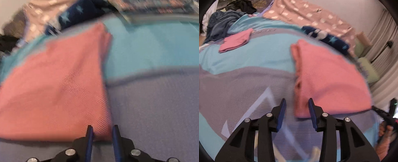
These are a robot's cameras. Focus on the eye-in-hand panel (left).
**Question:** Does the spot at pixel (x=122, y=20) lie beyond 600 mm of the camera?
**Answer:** No

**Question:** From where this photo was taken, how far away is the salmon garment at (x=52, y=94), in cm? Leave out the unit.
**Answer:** 19.2

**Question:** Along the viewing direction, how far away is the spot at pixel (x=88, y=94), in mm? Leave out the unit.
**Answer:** 160

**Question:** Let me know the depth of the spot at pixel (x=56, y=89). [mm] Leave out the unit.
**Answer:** 194

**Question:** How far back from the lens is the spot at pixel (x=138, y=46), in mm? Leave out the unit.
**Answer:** 202

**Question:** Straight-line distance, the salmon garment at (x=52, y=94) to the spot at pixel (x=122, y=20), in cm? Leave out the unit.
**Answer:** 25.4

